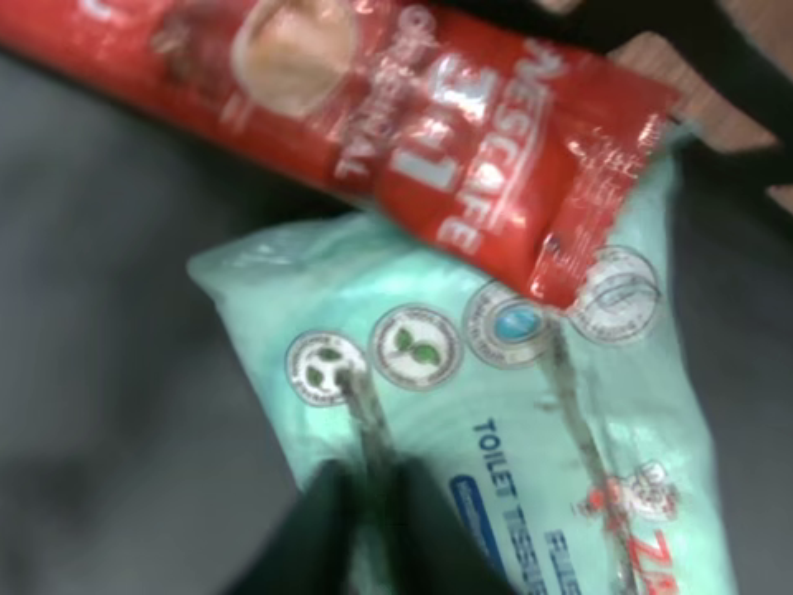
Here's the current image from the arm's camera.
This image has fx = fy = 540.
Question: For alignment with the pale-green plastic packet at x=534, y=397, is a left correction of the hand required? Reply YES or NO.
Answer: NO

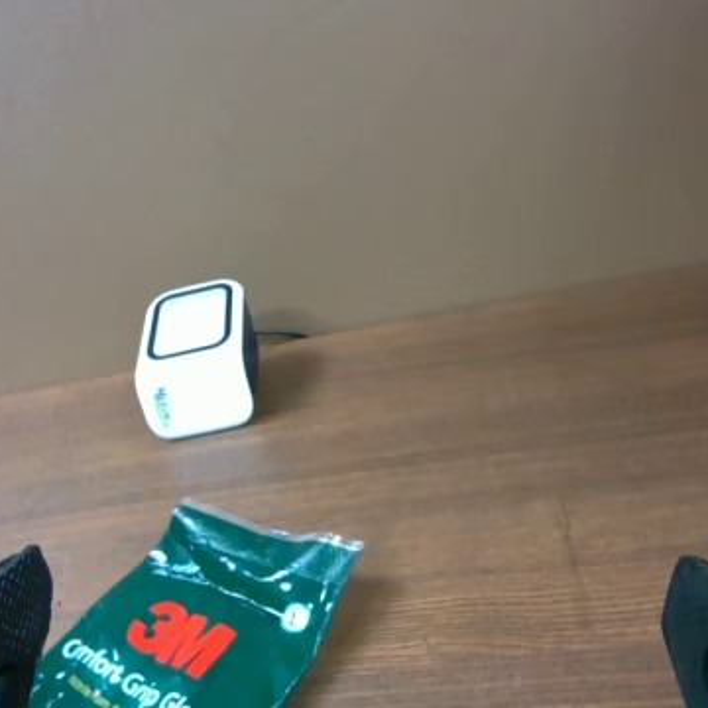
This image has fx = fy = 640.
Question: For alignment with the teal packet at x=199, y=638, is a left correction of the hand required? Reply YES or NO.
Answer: YES

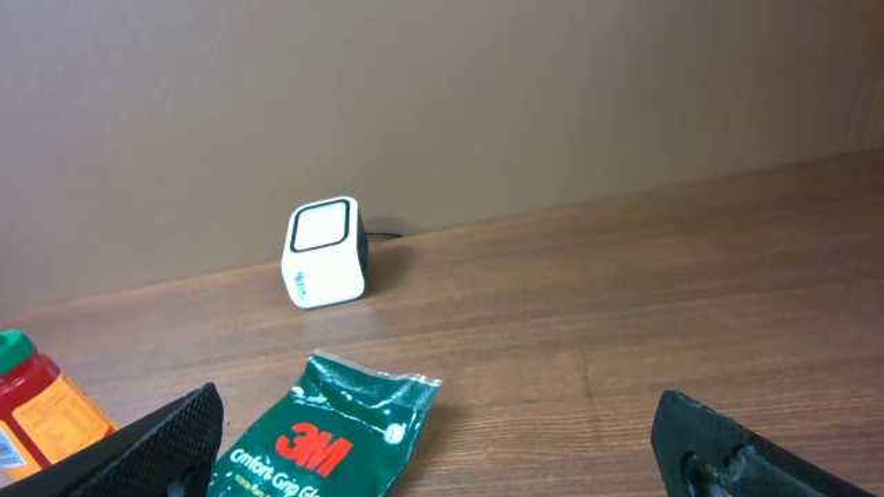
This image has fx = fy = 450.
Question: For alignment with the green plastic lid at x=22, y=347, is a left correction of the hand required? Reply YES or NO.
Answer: YES

